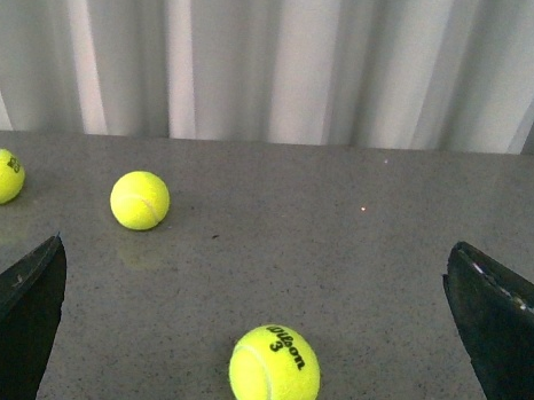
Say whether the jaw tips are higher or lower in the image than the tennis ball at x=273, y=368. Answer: higher
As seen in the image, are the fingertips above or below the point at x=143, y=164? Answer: below
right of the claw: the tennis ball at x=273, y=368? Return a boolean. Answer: true
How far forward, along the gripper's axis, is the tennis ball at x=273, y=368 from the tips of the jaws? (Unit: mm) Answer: approximately 123 mm
